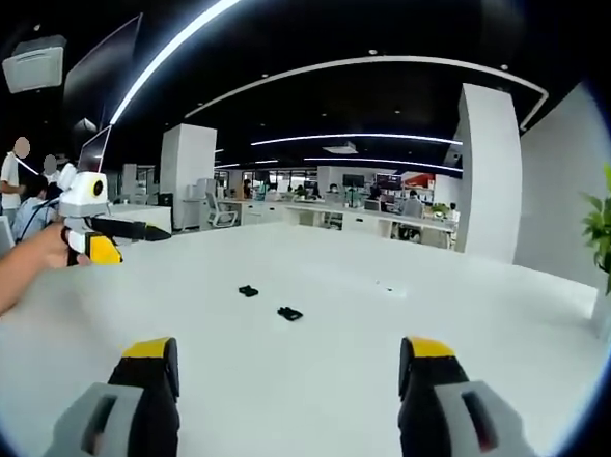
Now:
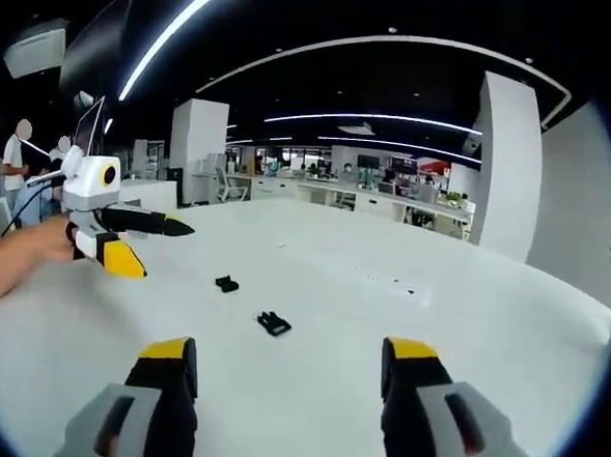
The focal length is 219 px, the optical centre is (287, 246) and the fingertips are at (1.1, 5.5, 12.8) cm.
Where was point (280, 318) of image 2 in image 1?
[296, 311]
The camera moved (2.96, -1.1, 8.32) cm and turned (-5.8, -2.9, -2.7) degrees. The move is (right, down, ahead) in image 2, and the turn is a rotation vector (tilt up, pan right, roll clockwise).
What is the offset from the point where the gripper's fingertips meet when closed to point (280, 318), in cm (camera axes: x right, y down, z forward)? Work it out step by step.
Same point in image 1: (296, 311)
Lens distortion: small
Corrected for the turn = (296, 311) rotated by (5.8, 2.9, 2.7) degrees = (304, 288)
Disparity in y = 288 - 318 = -30 px
Pixels from centre = 288 - 246 = 42 px
Depth = (focal length * move down - pixels from centre * move ahead) / disparity = (219 * (-1.1) - 42 * 8.32) / (-30) = (-240.9 - 349.44) / (-30) = -590.34 / (-30) = 19.7 cm
Right of the camera ~ -0.6 cm
Down from the camera ~ 6.8 cm
Offset = (right, down, depth) - fingertips = (-0.6, 6.8, 19.7) - (1.1, 5.5, 12.8) = (-1.7, 1.3, 6.9) cm
Is that point where the fingertips would close? no
